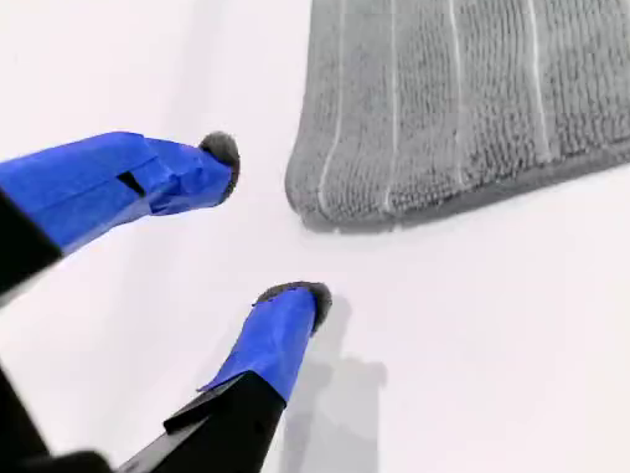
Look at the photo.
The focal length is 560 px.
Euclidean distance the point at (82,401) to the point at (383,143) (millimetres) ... 162
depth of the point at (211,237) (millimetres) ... 219
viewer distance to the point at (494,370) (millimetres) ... 132
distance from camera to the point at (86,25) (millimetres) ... 387
